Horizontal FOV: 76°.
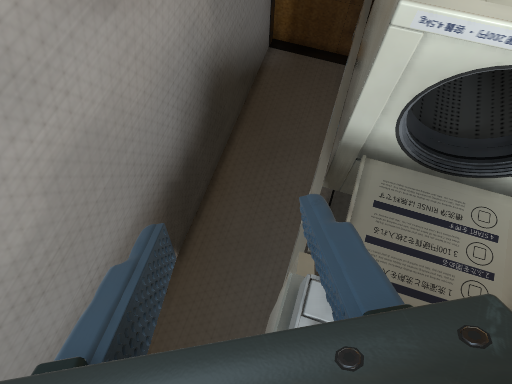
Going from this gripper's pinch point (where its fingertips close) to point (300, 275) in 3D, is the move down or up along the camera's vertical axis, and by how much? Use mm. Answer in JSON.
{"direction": "down", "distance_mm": 82}

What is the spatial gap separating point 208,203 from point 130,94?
2.196 feet

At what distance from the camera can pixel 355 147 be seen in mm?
803

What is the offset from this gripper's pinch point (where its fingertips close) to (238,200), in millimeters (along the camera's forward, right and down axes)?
(1079, -56, 15)

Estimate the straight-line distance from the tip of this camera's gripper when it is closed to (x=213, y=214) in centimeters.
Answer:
106.7

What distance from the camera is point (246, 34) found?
1.172 metres

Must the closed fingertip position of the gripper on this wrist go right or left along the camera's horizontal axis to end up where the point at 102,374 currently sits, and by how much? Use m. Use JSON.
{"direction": "left", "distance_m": 0.019}

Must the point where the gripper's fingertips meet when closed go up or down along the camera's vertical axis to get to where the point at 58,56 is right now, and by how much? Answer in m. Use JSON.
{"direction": "up", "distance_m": 0.189}

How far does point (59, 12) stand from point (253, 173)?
0.920 meters

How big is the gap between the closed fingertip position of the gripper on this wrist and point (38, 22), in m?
0.393

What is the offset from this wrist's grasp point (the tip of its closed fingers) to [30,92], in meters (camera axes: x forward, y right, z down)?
(0.243, -0.261, -0.136)

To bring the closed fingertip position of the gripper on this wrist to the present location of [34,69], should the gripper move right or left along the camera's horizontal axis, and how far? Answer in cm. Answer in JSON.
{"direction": "left", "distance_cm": 25.4}

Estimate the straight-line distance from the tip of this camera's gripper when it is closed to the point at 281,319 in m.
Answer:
0.253

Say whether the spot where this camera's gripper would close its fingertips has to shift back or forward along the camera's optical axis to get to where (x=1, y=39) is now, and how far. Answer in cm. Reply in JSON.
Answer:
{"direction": "forward", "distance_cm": 19.2}

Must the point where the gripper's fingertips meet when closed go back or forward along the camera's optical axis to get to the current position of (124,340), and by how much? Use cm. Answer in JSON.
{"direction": "back", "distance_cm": 5.8}

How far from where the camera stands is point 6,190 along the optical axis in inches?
15.83

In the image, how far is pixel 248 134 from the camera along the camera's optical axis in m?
1.358

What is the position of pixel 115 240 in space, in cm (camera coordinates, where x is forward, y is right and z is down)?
(69.4, -29.6, 10.2)

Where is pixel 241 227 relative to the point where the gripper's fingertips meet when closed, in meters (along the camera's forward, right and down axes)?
(1.034, -0.043, 0.111)

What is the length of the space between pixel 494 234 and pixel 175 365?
0.882 meters
